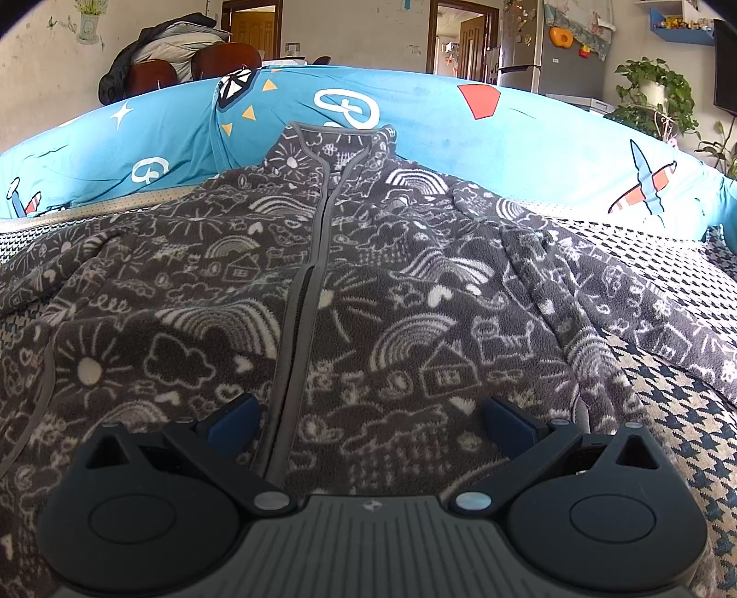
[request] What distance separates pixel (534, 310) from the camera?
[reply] 198 mm.
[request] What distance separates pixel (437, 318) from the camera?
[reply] 185 mm.
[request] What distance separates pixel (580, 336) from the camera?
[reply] 170 mm.
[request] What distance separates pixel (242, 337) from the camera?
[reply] 165 mm.
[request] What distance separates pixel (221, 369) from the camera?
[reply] 157 mm.
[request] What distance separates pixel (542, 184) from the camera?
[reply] 395 mm.
